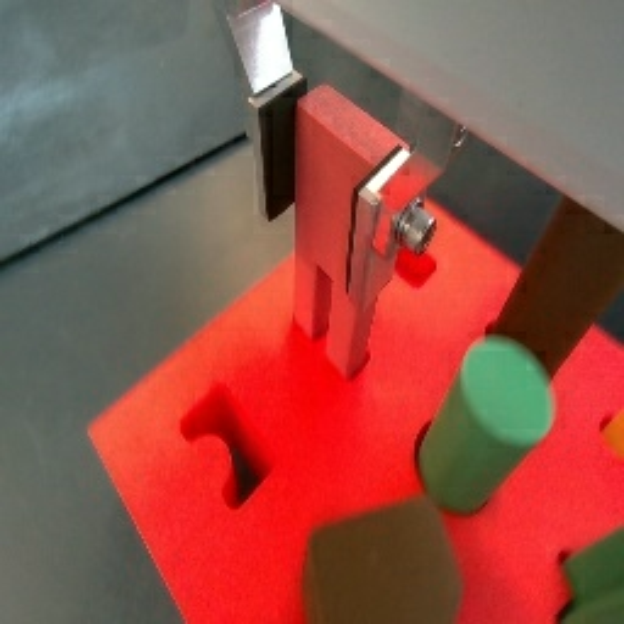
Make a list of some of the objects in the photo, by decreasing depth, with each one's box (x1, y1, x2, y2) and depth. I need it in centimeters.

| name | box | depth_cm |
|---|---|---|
| orange block | [602, 410, 624, 458] | 18.1 |
| red foam board | [90, 207, 624, 624] | 17.3 |
| brown wooden block | [492, 197, 624, 375] | 15.4 |
| green block | [563, 526, 624, 604] | 13.7 |
| green cylinder | [417, 336, 553, 514] | 13.0 |
| brown wooden block | [305, 497, 461, 624] | 10.4 |

